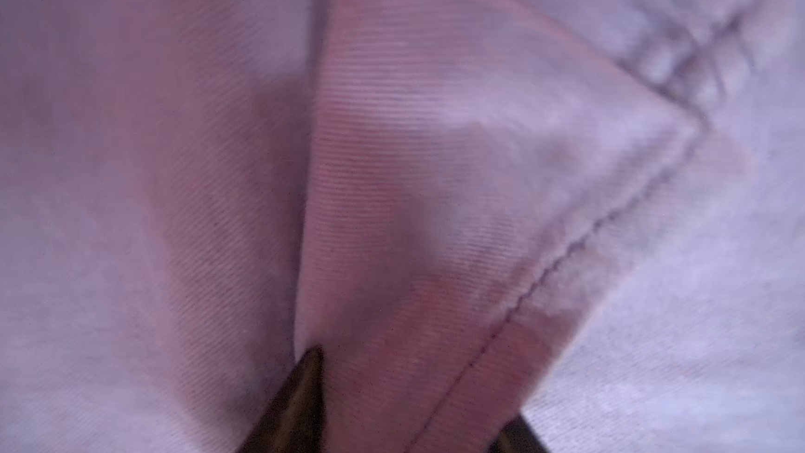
The gripper's remaining advance to be level with the cloth near (358, 132) is 0.6 inches.
Lining my fingers up with the cloth near (358, 132) takes a sideways move of 0.3 inches to the left.
To bring the jaws onto the cloth near (358, 132) vertically in the wrist view, the gripper should travel 2.5 inches up.
